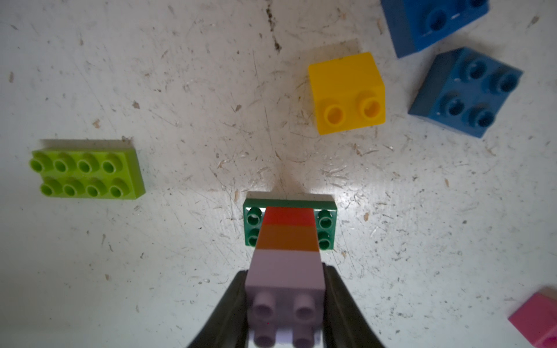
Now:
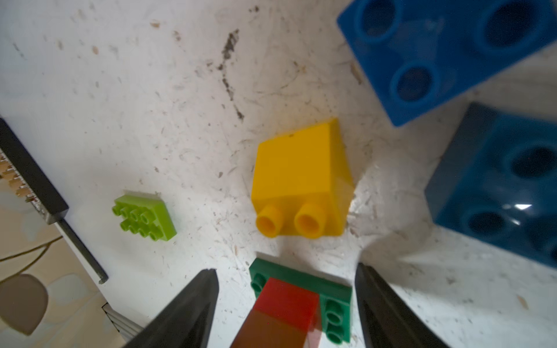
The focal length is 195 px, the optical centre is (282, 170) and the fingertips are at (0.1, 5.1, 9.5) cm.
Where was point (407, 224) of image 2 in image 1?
[395, 139]
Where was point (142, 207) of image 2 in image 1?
[102, 154]
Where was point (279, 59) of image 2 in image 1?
[325, 3]
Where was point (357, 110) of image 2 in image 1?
[376, 53]
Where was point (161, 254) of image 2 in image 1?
[101, 232]
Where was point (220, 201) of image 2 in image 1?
[229, 139]
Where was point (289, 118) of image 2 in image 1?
[325, 54]
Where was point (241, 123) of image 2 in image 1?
[277, 55]
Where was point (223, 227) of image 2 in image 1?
[225, 170]
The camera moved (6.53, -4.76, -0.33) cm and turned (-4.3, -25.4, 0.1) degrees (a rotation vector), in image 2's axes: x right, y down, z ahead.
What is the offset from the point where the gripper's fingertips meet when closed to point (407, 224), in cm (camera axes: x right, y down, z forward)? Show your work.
In image 1: (395, 139)
Lens distortion: small
Corrected for the turn = (395, 139) rotated by (4.3, 25.4, -0.1) degrees = (571, 102)
Shift in x = 571 − 407 = 164 px
Pixels from centre = 571 − 282 = 289 px
Depth = (focal length × move right − pixels from centre × move ahead) ÷ shift = (195 × 6.53 − 289 × (-0.33)) ÷ 164 = (1273.35 − (-95.37)) ÷ 164 = 1368.72 ÷ 164 = 8.3 cm
Right of the camera = (x − centre x) × depth ÷ focal length = (407 − 282) × 8.3 ÷ 195 = 5.3 cm
Down from the camera = (y − centre y) × depth ÷ focal length = (224 − 170) × 8.3 ÷ 195 = 2.3 cm
Offset = (right, down, depth) − fingertips = (5.3, 2.3, 8.3) − (0.1, 5.1, 9.5) = (5.2, -2.8, -1.2) cm
Between the fingers? no
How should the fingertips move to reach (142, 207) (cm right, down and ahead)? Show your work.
In image 1: (102, 154)
Lens distortion: small
Corrected for the turn = (102, 154) rotated by (4.3, 25.4, -0.1) degrees = (221, 145)
Shift in x = 221 − 142 = 79 px
Pixels from centre = 221 − 282 = -61 px
Depth = (focal length × move right − pixels from centre × move ahead) ÷ shift = (195 × 6.53 − (-61) × (-0.33)) ÷ 79 = (1273.35 − 20.13) ÷ 79 = 1253.22 ÷ 79 = 15.9 cm
Right of the camera ≈ -11.6 cm
Down from the camera ≈ 2.8 cm
Offset = (right, down, depth) − fingertips = (-11.6, 2.8, 15.9) − (0.1, 5.1, 9.5) = (-11.7, -2.3, 6.4) cm
Between the fingers? no
